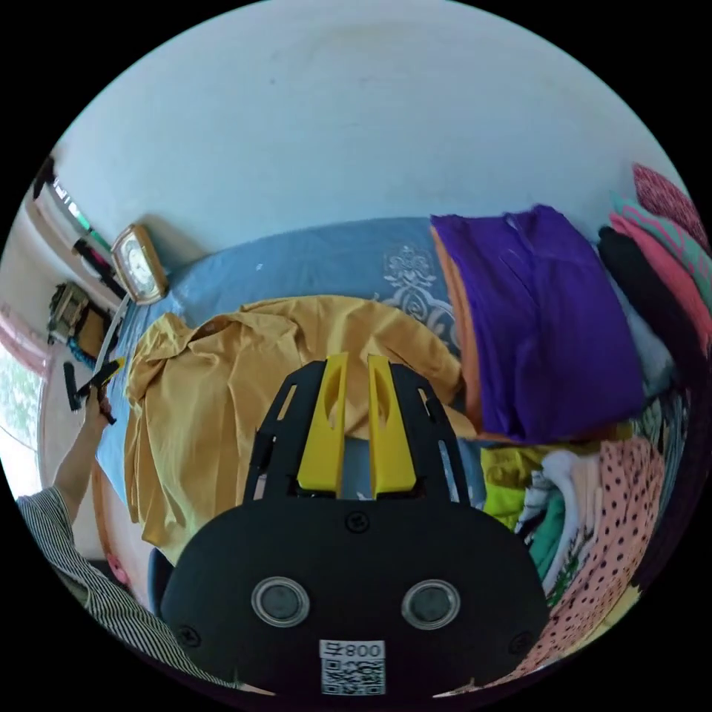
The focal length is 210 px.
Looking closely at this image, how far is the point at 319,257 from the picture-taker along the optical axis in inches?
19.51

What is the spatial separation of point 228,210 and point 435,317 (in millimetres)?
730

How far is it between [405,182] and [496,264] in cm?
35.6

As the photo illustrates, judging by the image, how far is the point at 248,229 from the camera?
0.587 m

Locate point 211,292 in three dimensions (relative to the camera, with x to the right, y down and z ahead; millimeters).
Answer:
(-477, -227, 559)

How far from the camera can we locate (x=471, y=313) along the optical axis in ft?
0.930

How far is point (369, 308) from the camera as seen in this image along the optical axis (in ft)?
1.249

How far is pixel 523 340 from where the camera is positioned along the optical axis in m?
0.224

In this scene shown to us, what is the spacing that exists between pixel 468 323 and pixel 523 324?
86 mm

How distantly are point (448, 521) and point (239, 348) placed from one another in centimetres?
48.5

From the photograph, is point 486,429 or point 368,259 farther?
point 368,259

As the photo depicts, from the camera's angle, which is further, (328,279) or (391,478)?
(328,279)

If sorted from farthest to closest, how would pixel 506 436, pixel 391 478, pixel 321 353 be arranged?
pixel 321 353, pixel 506 436, pixel 391 478

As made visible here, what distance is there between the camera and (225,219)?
1.777 feet

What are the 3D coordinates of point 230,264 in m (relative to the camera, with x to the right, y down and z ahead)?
(-0.436, -0.335, 0.592)

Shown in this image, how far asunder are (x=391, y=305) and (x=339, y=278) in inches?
5.63

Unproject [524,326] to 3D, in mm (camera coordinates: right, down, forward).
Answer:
(229, -49, 228)

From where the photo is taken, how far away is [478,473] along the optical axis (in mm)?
263

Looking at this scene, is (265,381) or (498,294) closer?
(498,294)

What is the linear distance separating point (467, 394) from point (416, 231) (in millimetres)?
443

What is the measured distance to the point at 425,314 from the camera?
0.383 metres

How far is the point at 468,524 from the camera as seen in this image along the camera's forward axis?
4.2cm

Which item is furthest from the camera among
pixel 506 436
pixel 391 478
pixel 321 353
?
pixel 321 353
